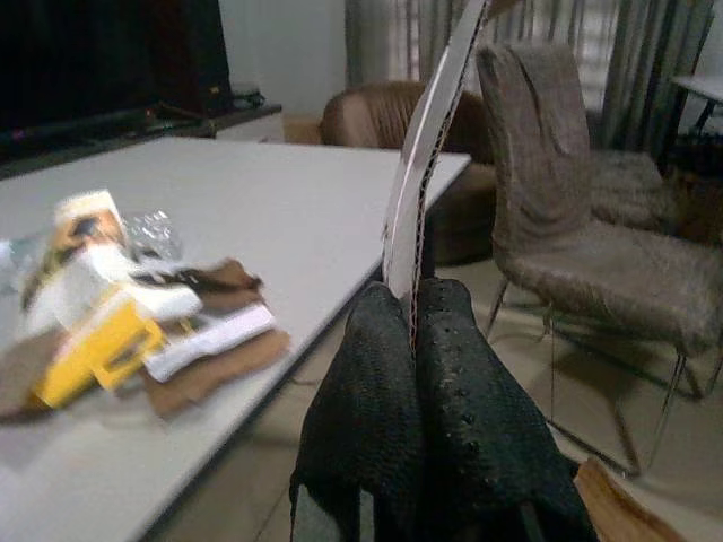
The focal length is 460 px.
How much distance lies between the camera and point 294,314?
1.230 feet

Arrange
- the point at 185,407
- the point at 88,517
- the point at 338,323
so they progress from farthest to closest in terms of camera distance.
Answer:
the point at 338,323
the point at 185,407
the point at 88,517

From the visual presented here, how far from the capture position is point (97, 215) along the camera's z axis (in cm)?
36.3

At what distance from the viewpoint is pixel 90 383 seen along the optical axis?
30.6cm

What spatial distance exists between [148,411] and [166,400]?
0.058ft

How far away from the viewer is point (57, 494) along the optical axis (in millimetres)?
235

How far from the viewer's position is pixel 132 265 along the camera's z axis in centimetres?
32.4

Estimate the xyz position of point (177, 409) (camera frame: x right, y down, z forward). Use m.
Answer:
(-0.113, 0.084, 0.276)

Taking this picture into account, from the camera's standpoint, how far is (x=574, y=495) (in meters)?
0.06

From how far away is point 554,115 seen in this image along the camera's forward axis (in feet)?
3.58

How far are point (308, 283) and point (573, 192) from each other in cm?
96.2

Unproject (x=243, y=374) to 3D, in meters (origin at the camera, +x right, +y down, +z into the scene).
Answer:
(-0.080, 0.068, 0.300)

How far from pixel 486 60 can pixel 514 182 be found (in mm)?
264

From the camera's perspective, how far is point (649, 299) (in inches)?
34.85

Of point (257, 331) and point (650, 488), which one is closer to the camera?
point (257, 331)

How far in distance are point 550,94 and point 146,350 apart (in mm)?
1087

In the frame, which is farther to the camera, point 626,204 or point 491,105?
point 626,204

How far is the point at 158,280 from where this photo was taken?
1.021ft

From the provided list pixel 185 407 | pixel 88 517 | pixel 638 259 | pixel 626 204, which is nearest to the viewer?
pixel 88 517

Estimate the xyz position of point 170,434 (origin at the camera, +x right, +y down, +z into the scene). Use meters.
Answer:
(-0.114, 0.096, 0.267)

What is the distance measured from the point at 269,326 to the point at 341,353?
27.2cm

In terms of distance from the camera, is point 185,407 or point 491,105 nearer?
point 185,407

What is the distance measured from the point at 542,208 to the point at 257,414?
96.7cm
